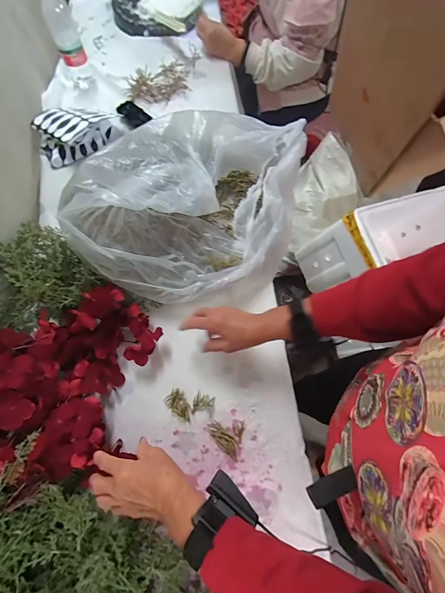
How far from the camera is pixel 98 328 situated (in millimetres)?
523

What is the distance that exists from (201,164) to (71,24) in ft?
1.896

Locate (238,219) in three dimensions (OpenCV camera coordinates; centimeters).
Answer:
(3.5, -16.8, 64.5)

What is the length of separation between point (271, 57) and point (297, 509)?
1.083 m

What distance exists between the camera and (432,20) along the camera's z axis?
0.862 feet

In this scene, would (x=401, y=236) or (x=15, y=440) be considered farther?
(x=401, y=236)

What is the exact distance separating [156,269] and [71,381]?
0.772ft

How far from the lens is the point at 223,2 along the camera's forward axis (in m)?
1.326

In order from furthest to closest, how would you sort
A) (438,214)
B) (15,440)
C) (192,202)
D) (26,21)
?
(438,214) > (26,21) > (192,202) > (15,440)

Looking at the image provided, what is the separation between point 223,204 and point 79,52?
560 millimetres

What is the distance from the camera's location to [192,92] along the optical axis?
838mm

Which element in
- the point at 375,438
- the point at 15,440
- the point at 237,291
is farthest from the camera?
the point at 237,291

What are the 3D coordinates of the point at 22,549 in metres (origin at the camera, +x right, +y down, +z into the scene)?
(-0.250, 0.318, 0.373)

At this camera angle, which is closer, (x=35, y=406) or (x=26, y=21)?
(x=35, y=406)

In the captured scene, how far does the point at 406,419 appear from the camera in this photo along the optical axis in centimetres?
27.2

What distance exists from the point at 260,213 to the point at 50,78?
2.464ft

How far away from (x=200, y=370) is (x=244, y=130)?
20.28 inches

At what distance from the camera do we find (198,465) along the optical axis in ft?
1.649

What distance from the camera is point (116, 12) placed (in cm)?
94.3

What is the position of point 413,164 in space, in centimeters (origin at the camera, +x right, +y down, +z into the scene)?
(34.6, -23.9, 53.8)

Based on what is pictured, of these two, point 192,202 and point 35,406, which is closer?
point 35,406

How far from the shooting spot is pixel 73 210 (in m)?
0.466

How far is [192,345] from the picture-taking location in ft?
1.871
